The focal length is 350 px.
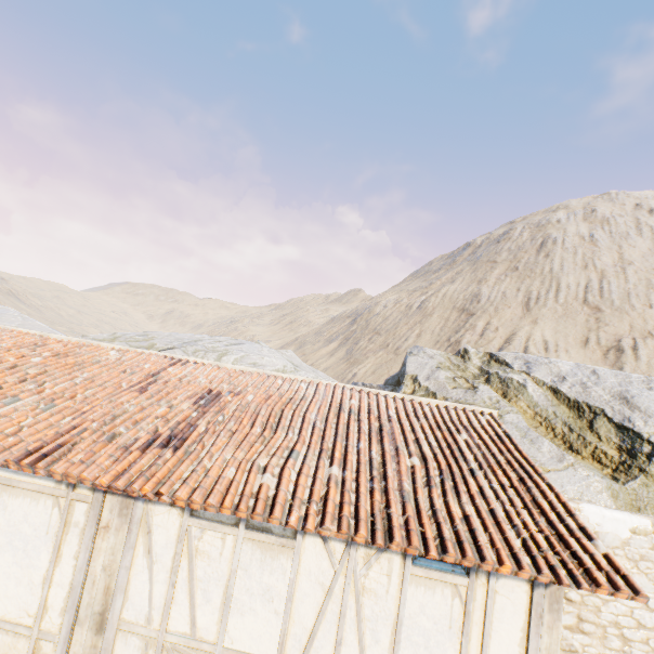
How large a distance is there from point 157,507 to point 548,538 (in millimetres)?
4925

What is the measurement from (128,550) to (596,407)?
13.8m

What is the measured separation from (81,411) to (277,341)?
7390 centimetres

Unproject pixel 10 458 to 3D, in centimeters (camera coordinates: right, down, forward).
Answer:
(-368, 153, 392)

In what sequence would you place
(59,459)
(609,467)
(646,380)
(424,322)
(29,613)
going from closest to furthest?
(59,459) < (29,613) < (609,467) < (646,380) < (424,322)

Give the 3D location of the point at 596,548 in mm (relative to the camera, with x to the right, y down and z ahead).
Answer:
(3082, 2550, 4017)

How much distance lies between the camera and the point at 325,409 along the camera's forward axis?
21.6ft

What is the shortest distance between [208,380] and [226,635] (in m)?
4.01

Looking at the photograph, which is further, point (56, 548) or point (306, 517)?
point (56, 548)

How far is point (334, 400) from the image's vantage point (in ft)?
22.7

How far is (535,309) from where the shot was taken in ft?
136

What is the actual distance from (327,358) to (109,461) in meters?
47.5

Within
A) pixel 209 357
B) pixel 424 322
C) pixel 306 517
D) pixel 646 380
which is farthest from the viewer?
pixel 424 322

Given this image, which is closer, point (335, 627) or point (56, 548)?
point (335, 627)

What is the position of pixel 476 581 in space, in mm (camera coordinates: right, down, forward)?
(1876, 3207, 4351)

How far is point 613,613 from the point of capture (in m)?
6.97

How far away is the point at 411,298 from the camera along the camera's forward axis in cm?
5912

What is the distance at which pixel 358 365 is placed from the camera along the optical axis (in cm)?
4389

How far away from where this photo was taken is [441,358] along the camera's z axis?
17319mm

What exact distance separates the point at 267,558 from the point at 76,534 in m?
2.70

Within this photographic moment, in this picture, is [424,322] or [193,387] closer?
[193,387]

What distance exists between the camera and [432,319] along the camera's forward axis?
48391mm

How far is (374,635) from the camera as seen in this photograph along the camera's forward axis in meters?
4.31
